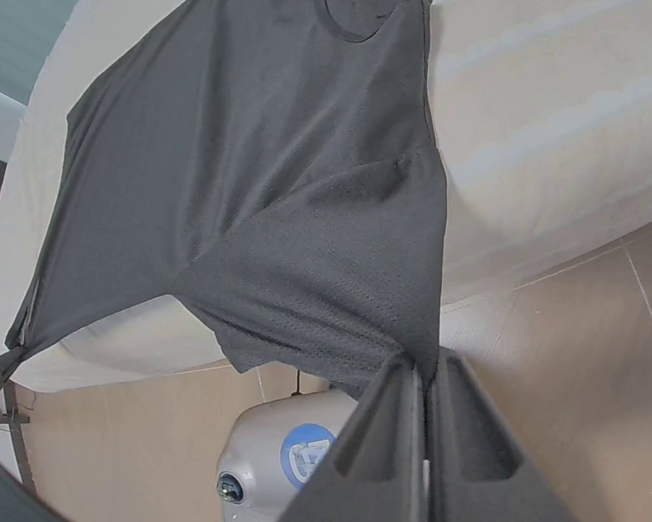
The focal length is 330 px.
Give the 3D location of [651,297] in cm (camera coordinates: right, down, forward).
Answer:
(53.5, 9.8, 39.0)

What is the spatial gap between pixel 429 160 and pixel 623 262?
19.88 inches

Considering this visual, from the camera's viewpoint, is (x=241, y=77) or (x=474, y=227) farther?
(x=241, y=77)

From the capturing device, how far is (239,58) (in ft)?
0.987

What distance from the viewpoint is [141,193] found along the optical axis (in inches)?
13.59

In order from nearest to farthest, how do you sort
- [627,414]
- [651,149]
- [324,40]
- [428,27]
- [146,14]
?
[651,149]
[428,27]
[324,40]
[627,414]
[146,14]

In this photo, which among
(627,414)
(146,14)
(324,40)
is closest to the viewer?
(324,40)

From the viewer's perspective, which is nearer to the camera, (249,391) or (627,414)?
(627,414)

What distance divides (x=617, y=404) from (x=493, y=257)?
48.0 cm

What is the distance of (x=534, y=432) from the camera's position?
1.574 feet

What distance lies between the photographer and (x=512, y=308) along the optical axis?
0.523 metres

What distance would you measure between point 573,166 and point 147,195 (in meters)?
0.387

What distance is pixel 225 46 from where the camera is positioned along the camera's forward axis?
318mm

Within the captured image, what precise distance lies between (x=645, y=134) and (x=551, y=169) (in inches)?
2.75

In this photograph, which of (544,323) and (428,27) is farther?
(544,323)

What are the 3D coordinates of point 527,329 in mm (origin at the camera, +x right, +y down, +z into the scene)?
(339, 134, 506)

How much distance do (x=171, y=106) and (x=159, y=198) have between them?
0.113 metres

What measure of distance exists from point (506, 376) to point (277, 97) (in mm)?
555

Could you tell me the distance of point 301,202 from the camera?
193mm

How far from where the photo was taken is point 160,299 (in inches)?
12.48

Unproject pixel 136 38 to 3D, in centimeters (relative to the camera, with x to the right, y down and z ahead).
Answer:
(-36.3, -36.1, 48.1)

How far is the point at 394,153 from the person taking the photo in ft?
0.620

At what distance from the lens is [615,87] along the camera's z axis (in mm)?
131
